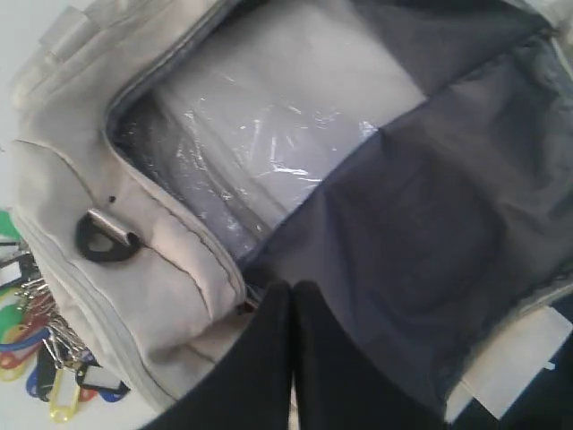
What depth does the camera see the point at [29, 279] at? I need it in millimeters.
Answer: About 393 mm from the camera.
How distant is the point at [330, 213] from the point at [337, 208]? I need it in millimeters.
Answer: My estimate is 10 mm.
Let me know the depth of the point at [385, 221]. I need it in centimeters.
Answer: It's 35.6 cm away.
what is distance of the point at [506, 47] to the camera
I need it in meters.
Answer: Somewhere near 0.404 m.
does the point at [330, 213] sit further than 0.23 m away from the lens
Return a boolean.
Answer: true
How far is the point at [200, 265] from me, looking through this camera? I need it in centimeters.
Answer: It's 28.2 cm away.
